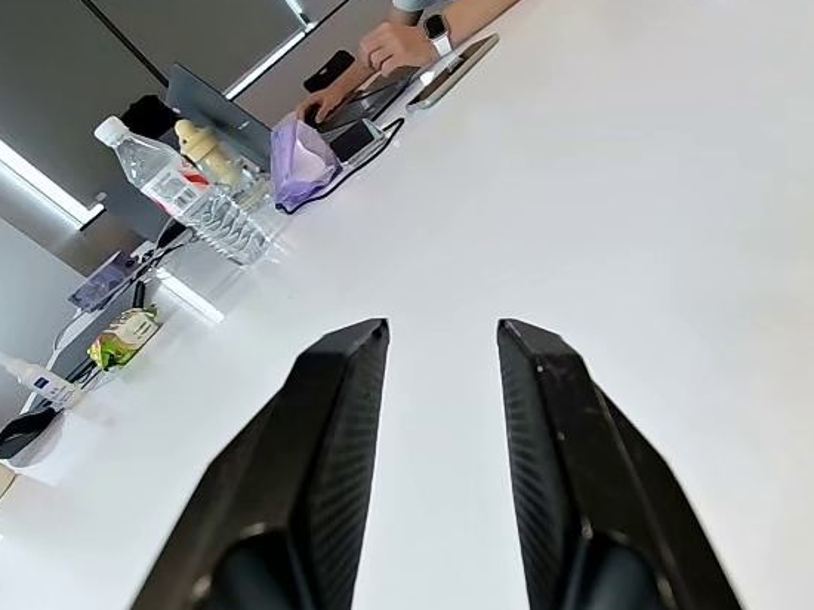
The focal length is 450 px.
Question: Would a left-to-right scan of this photo reach the purple pouch before the phone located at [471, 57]?
Options: no | yes
Answer: yes

Question: If this photo were rotated 90 degrees clockwise, would the phone be above or below the purple pouch?
Options: below | above
Answer: below

